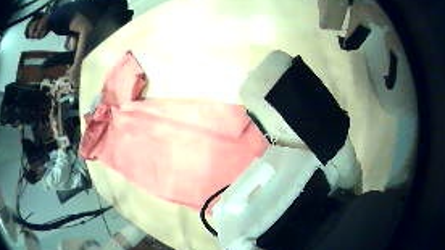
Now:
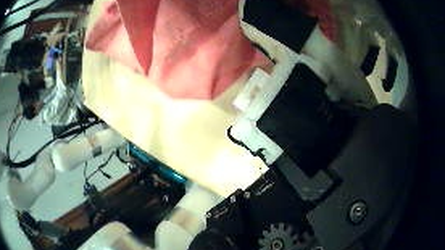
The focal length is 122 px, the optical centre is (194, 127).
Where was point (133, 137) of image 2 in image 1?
[162, 240]
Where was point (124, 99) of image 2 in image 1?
[149, 215]
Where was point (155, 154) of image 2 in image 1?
out of view
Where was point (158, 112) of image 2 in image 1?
[191, 236]
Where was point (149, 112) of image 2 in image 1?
[180, 233]
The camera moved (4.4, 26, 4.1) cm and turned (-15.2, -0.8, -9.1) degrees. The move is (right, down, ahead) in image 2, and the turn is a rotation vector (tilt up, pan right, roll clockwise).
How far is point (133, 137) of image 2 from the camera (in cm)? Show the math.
In image 1: (162, 240)
Lens distortion: too large to triangulate
Estimated depth ≈ 39.6 cm
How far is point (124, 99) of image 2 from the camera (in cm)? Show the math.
In image 1: (149, 215)
Lens distortion: too large to triangulate
Estimated depth ≈ 35.8 cm
